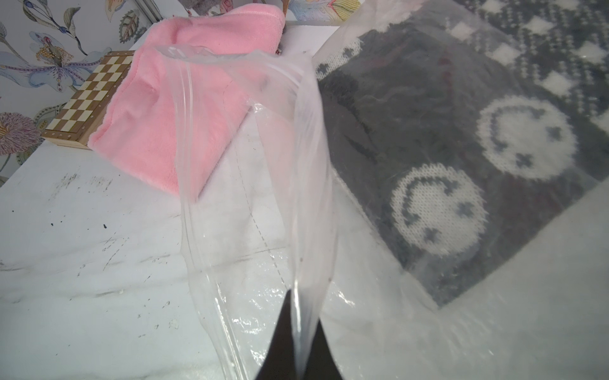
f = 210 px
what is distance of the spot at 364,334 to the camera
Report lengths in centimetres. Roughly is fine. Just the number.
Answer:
20
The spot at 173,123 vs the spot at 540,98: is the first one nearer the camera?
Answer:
no
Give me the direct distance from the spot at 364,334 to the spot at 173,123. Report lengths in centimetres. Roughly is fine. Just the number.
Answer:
35
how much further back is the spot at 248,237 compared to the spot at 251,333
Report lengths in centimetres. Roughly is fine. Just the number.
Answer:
4
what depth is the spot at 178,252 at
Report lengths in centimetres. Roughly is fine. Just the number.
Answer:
28
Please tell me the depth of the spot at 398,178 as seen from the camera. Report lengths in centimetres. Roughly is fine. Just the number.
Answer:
16
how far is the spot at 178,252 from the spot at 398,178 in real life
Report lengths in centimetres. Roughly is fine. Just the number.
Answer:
28
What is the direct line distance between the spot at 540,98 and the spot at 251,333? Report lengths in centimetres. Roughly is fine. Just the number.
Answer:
31
